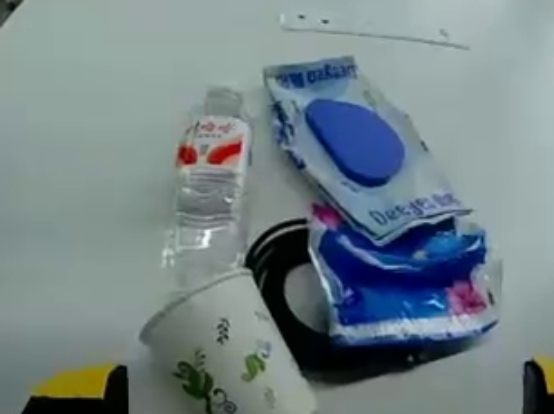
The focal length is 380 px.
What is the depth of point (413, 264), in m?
0.232
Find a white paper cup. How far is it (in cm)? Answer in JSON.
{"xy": [212, 338], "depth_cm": 16.3}
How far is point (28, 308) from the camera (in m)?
0.196
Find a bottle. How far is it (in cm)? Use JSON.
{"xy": [212, 169], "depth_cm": 23.2}
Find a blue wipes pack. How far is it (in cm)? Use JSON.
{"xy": [344, 136], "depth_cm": 32.3}
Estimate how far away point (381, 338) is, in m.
0.204
